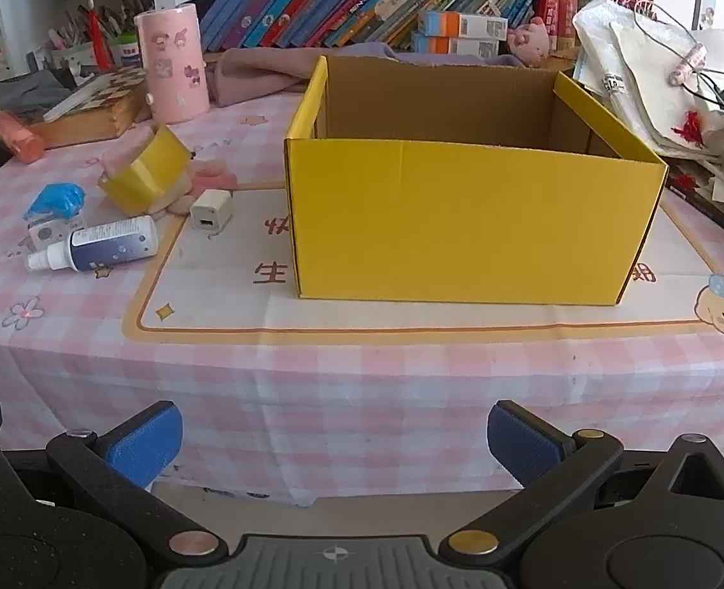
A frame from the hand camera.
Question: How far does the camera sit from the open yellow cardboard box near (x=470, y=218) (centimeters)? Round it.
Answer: 28 cm

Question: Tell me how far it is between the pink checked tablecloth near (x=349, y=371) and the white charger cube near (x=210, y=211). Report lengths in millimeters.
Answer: 189 mm

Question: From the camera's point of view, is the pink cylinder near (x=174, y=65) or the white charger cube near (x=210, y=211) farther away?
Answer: the pink cylinder

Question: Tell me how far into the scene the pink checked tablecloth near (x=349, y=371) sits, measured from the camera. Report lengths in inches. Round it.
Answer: 11 in

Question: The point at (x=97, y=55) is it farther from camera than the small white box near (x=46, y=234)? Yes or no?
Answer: yes

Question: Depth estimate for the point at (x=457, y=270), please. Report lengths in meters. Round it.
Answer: 0.30 m

